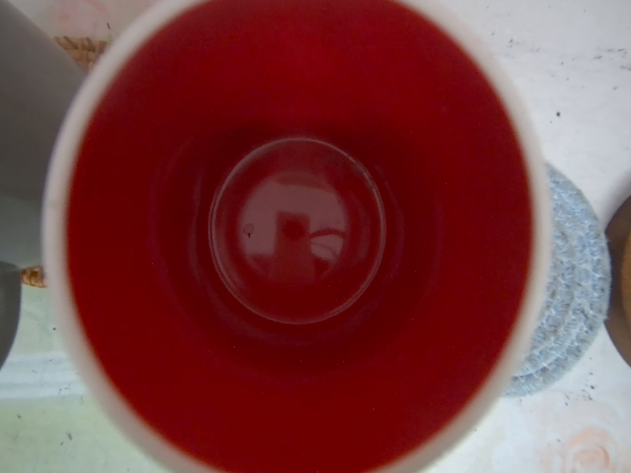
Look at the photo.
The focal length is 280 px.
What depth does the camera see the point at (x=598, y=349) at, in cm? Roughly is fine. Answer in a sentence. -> The camera is separated from the point at (x=598, y=349) by 15 cm.
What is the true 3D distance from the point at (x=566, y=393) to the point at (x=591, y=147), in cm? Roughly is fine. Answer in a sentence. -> The segment joining the point at (x=566, y=393) and the point at (x=591, y=147) has a length of 12 cm.
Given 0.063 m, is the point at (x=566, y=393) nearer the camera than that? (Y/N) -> N
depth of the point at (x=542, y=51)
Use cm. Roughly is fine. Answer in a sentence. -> From the lens, the point at (x=542, y=51) is about 15 cm away.
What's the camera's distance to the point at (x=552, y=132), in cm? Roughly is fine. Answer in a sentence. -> Along the camera's viewing axis, the point at (x=552, y=132) is 15 cm out.
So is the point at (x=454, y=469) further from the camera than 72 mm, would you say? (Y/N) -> Y
